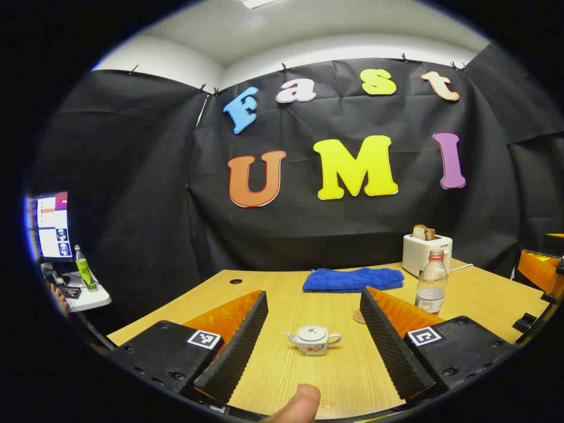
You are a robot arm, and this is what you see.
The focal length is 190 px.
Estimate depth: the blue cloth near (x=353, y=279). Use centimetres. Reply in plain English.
56.0 cm from the camera.

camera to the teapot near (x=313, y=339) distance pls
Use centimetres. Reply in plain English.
23.7 cm, roughly.

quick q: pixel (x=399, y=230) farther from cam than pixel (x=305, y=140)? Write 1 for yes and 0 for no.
0

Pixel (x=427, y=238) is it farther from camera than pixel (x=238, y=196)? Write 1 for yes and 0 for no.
0

